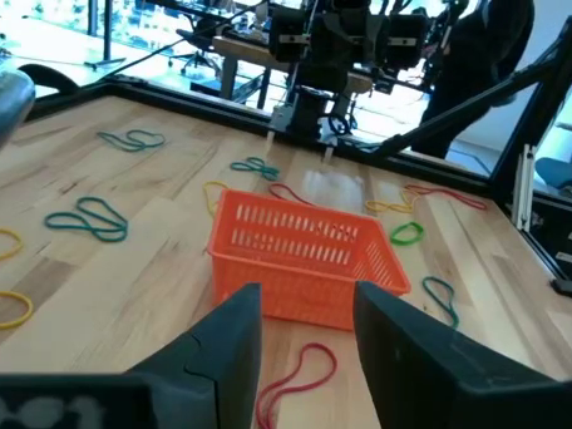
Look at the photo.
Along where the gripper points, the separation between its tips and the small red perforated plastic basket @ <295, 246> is 27.2 cm.
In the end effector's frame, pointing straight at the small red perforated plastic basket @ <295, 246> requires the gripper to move down.
